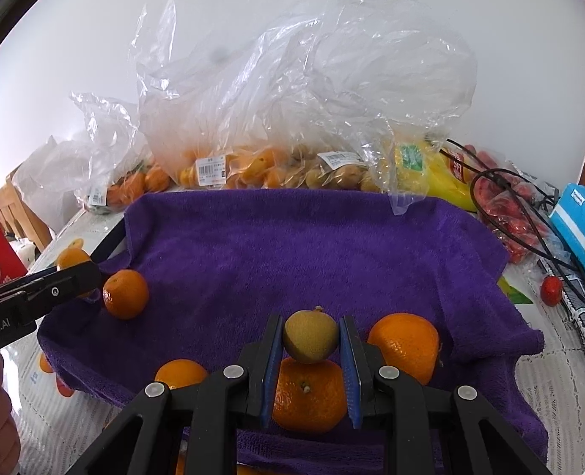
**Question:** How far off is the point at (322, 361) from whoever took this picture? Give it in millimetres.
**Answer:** Depth: 108 mm.

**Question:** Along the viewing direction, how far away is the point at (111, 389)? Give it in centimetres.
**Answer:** I'd estimate 10.0 cm.

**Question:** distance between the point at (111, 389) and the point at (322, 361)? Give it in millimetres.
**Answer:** Roughly 119 mm in a straight line.

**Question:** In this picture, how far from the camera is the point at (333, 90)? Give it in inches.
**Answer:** 8.0 in or so.

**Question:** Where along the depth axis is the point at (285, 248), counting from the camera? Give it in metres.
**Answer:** Maybe 0.223 m.

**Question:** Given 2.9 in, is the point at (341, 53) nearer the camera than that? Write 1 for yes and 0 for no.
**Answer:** 0

